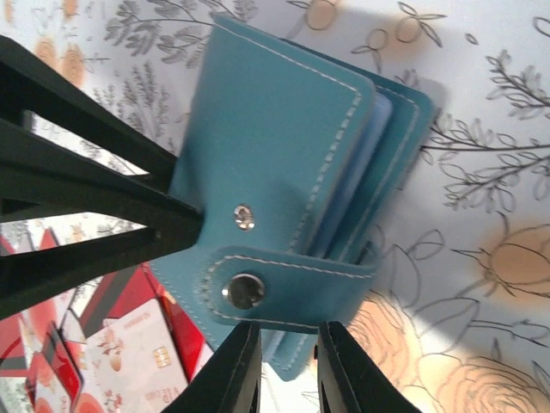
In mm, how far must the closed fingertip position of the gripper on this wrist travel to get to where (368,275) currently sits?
26

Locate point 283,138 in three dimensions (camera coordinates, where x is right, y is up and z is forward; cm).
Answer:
(0.2, 1.8, 10.1)

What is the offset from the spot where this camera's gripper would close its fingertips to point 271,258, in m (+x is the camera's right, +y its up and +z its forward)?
(-0.006, 0.022, -0.006)

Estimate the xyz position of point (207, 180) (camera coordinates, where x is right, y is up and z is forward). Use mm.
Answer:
(-23, 9, 129)

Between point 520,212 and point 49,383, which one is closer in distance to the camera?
point 520,212

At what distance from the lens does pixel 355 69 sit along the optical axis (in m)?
0.108

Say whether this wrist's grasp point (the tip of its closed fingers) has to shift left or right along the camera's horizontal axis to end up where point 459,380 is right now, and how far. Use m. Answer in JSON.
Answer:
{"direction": "right", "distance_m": 0.044}

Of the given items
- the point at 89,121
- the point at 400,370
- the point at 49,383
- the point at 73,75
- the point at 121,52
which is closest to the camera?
the point at 400,370

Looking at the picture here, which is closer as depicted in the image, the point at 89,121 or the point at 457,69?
the point at 457,69

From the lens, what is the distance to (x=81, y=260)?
4.78 inches

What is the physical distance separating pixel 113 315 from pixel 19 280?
99 millimetres

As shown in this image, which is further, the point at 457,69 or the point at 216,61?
the point at 216,61

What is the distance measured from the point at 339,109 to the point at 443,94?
0.097 feet

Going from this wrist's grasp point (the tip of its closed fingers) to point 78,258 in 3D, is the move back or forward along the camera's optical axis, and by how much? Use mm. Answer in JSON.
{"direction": "forward", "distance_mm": 27}

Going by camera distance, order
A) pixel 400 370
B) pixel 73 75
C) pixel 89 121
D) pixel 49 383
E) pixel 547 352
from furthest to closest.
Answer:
pixel 49 383 → pixel 73 75 → pixel 89 121 → pixel 400 370 → pixel 547 352

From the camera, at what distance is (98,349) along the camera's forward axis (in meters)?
0.216

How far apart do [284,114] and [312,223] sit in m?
0.030

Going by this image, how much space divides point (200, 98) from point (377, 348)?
0.101 m

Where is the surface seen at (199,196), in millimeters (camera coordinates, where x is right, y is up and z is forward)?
(-27, 4, 133)

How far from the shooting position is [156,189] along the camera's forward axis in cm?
15.5

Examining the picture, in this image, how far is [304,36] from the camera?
119 millimetres

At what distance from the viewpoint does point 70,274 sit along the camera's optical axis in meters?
0.118

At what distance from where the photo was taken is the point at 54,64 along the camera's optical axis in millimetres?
238

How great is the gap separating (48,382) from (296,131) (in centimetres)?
28.3

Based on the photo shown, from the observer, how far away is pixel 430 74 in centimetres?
9.6

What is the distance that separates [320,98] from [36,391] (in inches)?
13.05

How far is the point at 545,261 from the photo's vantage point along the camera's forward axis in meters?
0.082
